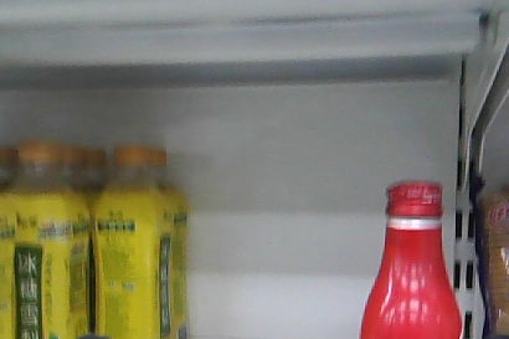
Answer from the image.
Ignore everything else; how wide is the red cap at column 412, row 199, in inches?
0.7 in

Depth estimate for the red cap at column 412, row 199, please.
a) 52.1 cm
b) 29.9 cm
b

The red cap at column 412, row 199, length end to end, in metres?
0.026 m

